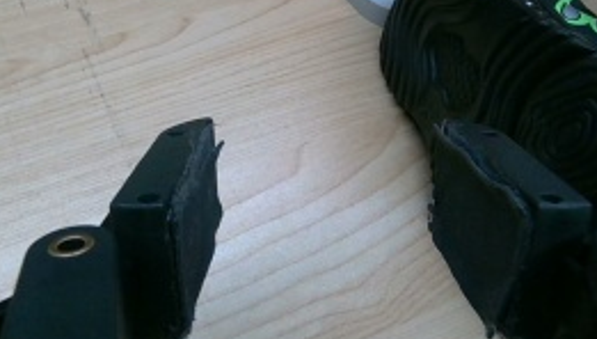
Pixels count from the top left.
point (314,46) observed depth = 0.255 m
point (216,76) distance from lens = 0.236 m
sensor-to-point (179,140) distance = 0.101 m
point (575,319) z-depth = 0.076 m
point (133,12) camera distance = 0.256 m
